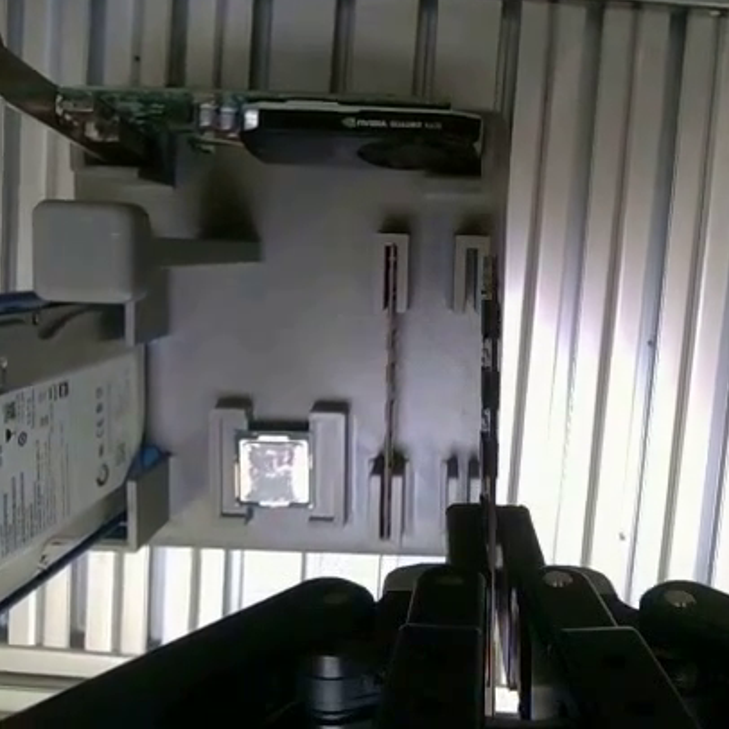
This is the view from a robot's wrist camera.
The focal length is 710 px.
If I pad the canvas so the silver hard drive at pixel x=17, y=471 ends up centred, which side needs no padding, left or right? Answer: right
Does a band rising from the image's bottom edge touch the silver hard drive at pixel x=17, y=471 before it touches the upright expansion card at pixel x=279, y=121? Answer: yes
Splitting the picture with one vertical line so the silver hard drive at pixel x=17, y=471 and the upright expansion card at pixel x=279, y=121 land on different sides, which side gets the silver hard drive at pixel x=17, y=471: right or left? Answer: left
